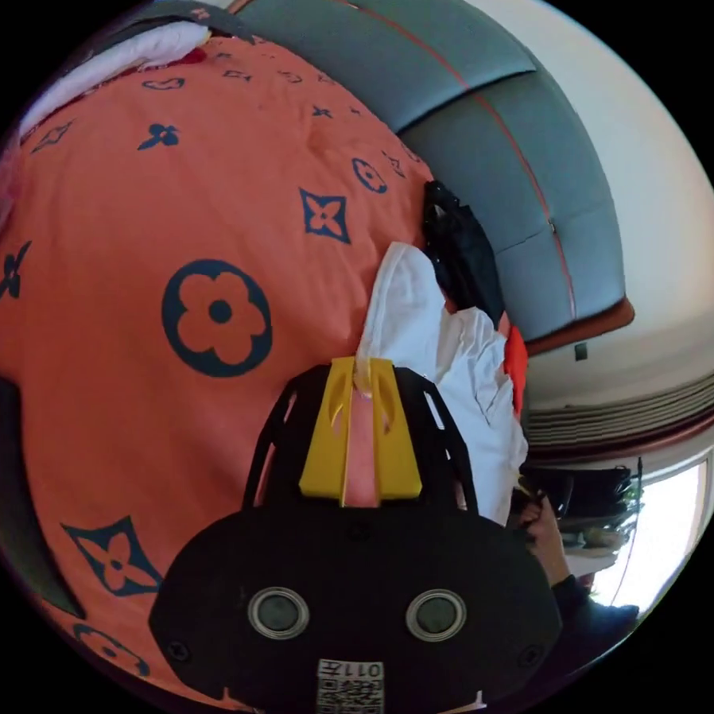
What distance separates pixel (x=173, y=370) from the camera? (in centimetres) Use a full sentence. Relative to the camera, pixel (x=173, y=370) sits at a depth of 10.5 centimetres.
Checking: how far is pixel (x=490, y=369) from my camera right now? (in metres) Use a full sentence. From where the picture was taken, pixel (x=490, y=369) is about 0.441 metres away.
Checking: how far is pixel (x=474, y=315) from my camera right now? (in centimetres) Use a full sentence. The depth of pixel (x=474, y=315) is 36.7 centimetres.
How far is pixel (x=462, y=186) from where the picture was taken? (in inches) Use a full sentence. The camera sees pixel (x=462, y=186) at a depth of 21.8 inches.
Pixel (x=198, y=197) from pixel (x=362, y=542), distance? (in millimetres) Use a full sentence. The straight-line distance between pixel (x=198, y=197) and pixel (x=362, y=542) is 229 millimetres.
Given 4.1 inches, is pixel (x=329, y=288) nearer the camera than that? no
